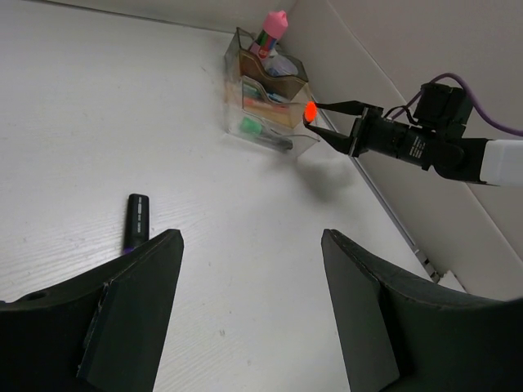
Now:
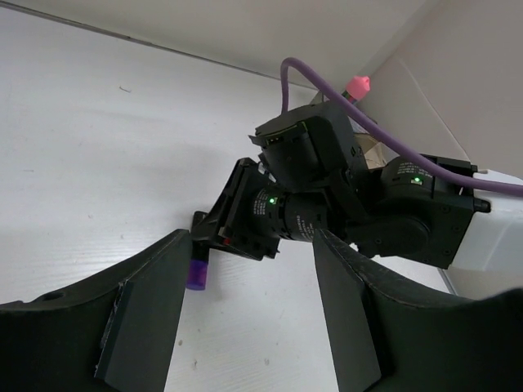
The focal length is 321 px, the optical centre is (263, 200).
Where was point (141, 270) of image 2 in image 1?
on the gripper
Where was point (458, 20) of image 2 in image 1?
out of view
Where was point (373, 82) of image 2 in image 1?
[292, 18]
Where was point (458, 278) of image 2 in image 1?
[398, 205]
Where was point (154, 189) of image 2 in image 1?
[57, 176]
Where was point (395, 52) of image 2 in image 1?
out of view
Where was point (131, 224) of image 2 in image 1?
[36, 223]
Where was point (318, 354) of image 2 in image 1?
[275, 311]
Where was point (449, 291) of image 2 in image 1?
[391, 220]
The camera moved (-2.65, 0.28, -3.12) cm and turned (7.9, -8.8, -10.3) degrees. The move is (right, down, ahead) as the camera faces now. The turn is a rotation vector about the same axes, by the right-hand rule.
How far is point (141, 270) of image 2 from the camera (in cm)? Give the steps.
Match in image 1: it moves with the camera, so can't triangulate
Depth by eye ≈ 9.3 cm
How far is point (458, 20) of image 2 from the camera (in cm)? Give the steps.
Match in image 1: out of view, so can't triangulate
Depth by eye ≈ 68.9 cm
